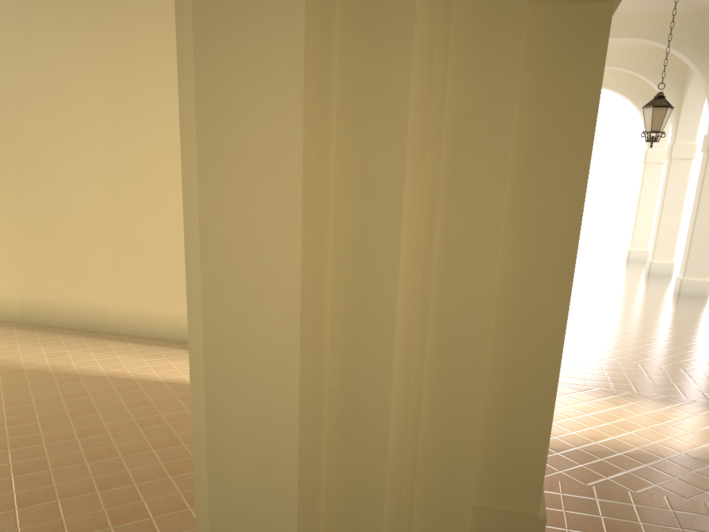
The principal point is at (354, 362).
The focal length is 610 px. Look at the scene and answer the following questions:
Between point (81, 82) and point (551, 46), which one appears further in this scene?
point (81, 82)

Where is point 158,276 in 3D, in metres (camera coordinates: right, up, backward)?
(-3.07, 1.34, -9.47)

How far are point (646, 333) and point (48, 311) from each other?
35.3 ft

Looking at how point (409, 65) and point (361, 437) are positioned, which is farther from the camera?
point (361, 437)

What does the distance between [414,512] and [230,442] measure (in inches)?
58.4

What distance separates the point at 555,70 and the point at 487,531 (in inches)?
117

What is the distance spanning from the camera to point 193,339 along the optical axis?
2480mm

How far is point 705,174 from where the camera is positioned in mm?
15137

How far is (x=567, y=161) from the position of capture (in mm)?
3553

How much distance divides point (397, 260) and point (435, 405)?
1127mm

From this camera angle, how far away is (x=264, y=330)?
6.59 ft

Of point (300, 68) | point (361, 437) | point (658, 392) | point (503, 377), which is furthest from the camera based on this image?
point (658, 392)

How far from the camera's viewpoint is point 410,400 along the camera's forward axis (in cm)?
292

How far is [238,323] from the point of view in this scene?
2023 millimetres

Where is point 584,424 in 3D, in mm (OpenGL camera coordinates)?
(2641, -707, -6976)

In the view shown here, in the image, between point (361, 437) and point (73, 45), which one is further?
point (73, 45)

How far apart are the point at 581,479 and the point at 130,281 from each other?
7.31 m

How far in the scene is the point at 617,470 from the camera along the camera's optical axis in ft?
19.3

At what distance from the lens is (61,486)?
16.9 feet

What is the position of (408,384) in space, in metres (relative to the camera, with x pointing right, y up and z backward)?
(0.25, -0.10, -2.80)

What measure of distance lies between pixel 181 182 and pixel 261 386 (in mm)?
7737

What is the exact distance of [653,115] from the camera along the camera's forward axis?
33.2 feet

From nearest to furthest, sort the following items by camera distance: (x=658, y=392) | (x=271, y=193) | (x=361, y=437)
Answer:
1. (x=271, y=193)
2. (x=361, y=437)
3. (x=658, y=392)
